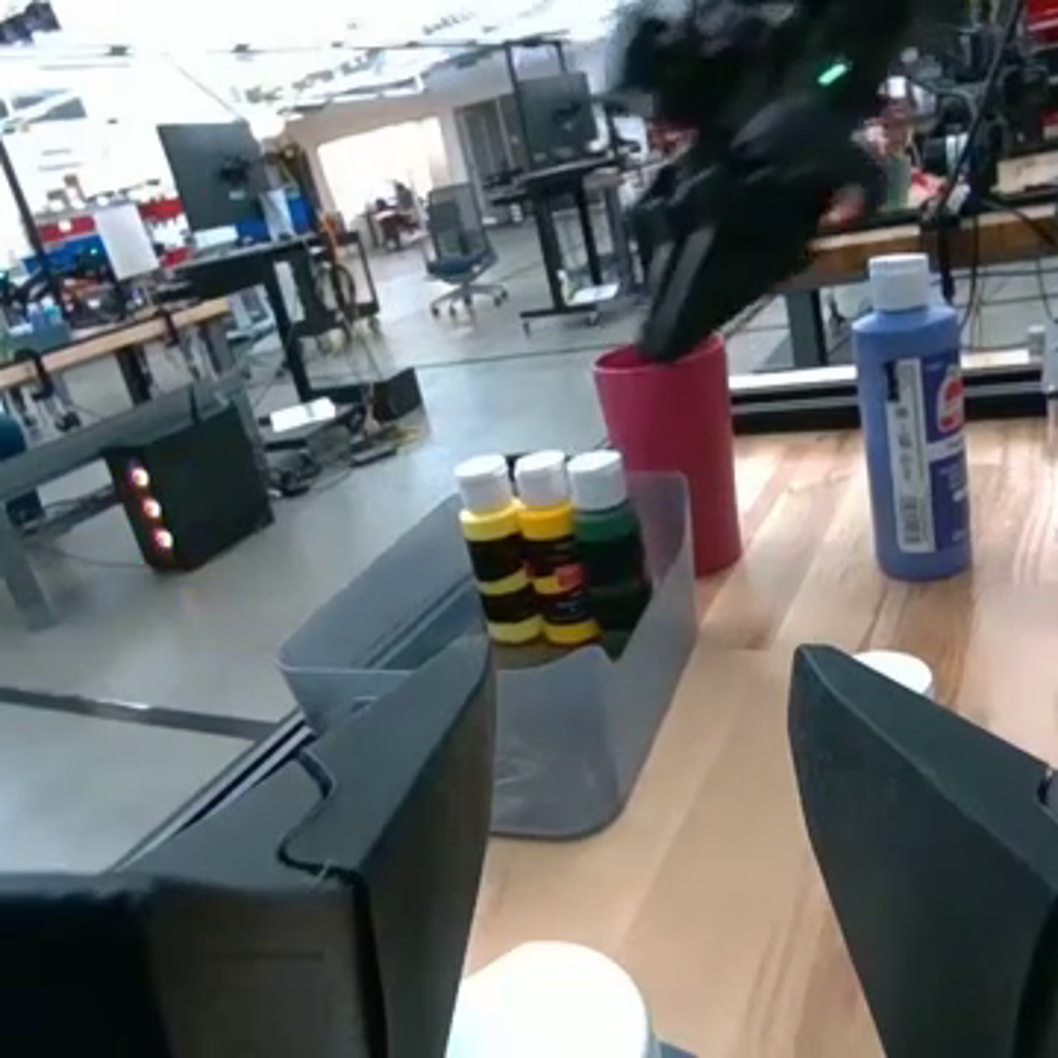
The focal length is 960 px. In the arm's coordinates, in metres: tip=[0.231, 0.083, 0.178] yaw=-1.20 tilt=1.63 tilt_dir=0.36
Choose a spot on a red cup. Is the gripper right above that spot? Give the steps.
Red cup: pixel (659, 398)
Going straight down, the gripper lands: below the picture
Error right in the picture ≈ 0.031 m
Error up in the picture ≈ 0.414 m
Picture right, in the arm's axes = (cos(yaw), sin(yaw)) = (cos(-1.20), sin(-1.20)) = (0.362, -0.932)
Picture up, in the arm's axes = (-sin(yaw), cos(yaw)) = (0.932, 0.362)
Move = error right × picture right + error up × picture up = 0.031 × (0.362, -0.932) + 0.414 × (0.932, 0.362) = (0.397, 0.121) m
New position = tip + move = (0.231, 0.083) + (0.397, 0.121) = (0.628, 0.204) m
Length of the move = √(0.397² + 0.121²) = 0.415 m
Lined up (within 0.02 m)? 0.415 ≥ 0.02, so no
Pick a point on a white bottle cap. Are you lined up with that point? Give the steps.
White bottle cap: pixel (595, 468)
Going straight down, the gripper lands: below the picture
Error right in the picture ≈ -0.008 m
Error up in the picture ≈ 0.314 m
Picture right, in the arm's axes = (cos(yaw), sin(yaw)) = (cos(-1.20), sin(-1.20)) = (0.362, -0.932)
Picture up, in the arm's axes = (-sin(yaw), cos(yaw)) = (0.932, 0.362)
Move = error right × picture right + error up × picture up = -0.008 × (0.362, -0.932) + 0.314 × (0.932, 0.362) = (0.290, 0.121) m
New position = tip + move = (0.231, 0.083) + (0.290, 0.121) = (0.521, 0.204) m
Length of the move = √(0.290² + 0.121²) = 0.314 m
Lined up (within 0.02 m)? 0.314 ≥ 0.02, so no
